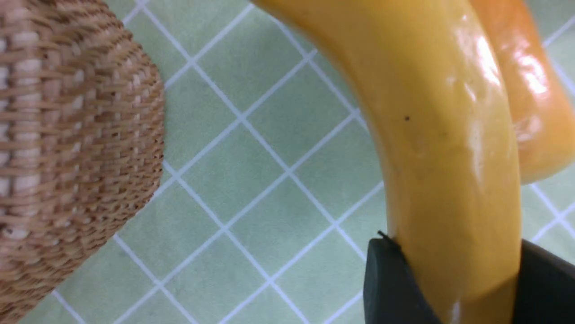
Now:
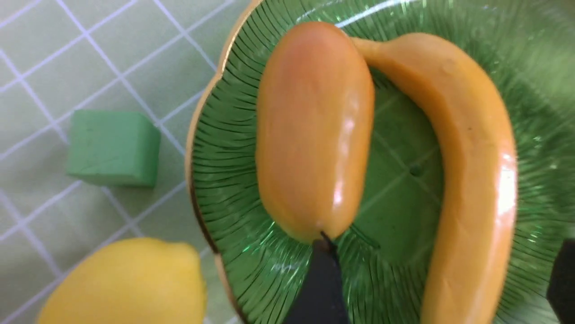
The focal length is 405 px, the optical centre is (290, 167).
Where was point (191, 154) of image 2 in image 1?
out of view
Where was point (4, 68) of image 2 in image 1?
out of view
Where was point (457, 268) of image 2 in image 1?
out of view
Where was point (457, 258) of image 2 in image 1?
out of view
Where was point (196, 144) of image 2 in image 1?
out of view
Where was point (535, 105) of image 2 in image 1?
out of view
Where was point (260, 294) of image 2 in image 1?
out of view
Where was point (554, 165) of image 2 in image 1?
out of view
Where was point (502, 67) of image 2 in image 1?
out of view
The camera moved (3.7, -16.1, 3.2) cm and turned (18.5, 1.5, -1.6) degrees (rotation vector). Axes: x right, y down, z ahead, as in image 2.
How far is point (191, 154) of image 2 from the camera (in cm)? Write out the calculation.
Match in image 1: out of view, so can't triangulate
Estimated depth ≈ 20.6 cm
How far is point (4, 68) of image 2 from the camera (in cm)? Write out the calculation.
Match in image 1: out of view, so can't triangulate
Estimated depth ≈ 26.7 cm
